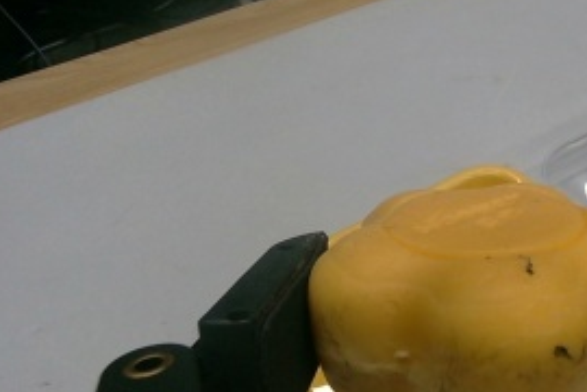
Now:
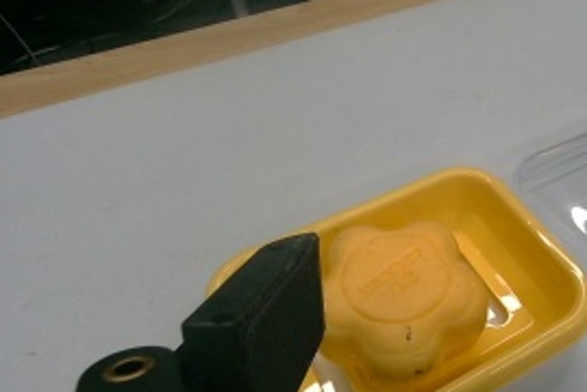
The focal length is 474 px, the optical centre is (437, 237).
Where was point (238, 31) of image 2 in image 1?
[240, 20]
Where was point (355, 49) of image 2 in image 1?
[363, 34]
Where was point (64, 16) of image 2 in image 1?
[68, 8]
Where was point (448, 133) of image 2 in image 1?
[468, 124]
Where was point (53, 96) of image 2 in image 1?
[54, 101]
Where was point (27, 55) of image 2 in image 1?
[33, 52]
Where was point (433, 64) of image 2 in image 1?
[448, 47]
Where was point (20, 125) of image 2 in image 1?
[21, 135]
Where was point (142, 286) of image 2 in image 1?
[154, 306]
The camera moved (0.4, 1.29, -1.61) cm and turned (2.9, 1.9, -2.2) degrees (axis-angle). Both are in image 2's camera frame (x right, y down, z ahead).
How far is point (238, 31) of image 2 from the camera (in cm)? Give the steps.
In image 1: (240, 20)
Lens distortion: small
Without the rotation = (240, 20) rotated by (-2.9, -1.9, 2.2) degrees = (234, 38)
Parallax in y = 38 - 31 = 7 px, too small to triangulate
Estimated depth ≈ 37.5 cm
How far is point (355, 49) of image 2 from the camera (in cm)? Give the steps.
In image 1: (363, 34)
Lens distortion: small
Without the rotation = (363, 34) rotated by (-2.9, -1.9, 2.2) degrees = (356, 58)
Parallax in y = 58 - 49 = 9 px, too small to triangulate
Estimated depth ≈ 33.8 cm
